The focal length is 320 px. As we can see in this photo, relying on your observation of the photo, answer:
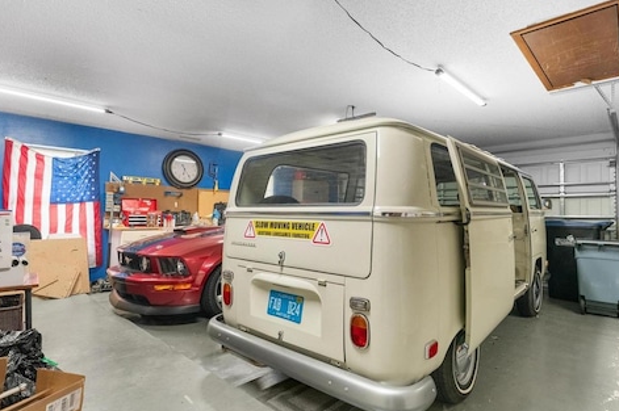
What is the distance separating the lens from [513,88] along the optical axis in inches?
158

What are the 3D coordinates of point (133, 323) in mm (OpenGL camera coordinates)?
(-2107, -1434, -4221)

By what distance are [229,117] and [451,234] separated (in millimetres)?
4898

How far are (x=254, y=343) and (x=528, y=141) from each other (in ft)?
24.7

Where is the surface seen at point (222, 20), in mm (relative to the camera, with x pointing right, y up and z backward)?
(-735, 1626, -2861)

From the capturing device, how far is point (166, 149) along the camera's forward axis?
7.70 m

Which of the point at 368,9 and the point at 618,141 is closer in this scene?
the point at 368,9

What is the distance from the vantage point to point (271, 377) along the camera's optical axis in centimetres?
278

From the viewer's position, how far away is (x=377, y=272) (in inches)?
63.9

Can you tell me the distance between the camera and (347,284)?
1.75 m

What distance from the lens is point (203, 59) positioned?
12.0 feet

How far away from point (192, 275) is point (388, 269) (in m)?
2.87

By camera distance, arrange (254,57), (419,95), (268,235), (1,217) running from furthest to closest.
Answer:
1. (419,95)
2. (254,57)
3. (1,217)
4. (268,235)

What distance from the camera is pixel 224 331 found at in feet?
7.82

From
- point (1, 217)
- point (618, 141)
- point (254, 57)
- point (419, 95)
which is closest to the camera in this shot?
point (1, 217)

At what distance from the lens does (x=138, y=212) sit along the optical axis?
664 cm

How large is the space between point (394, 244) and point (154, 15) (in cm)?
281

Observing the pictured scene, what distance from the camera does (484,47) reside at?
302 centimetres

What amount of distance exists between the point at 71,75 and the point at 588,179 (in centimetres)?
918

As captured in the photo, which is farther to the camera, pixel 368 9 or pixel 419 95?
pixel 419 95

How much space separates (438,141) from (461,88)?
257 cm

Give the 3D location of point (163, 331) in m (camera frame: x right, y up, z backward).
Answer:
(-1.63, -1.43, -3.92)

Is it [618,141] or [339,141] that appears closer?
[339,141]
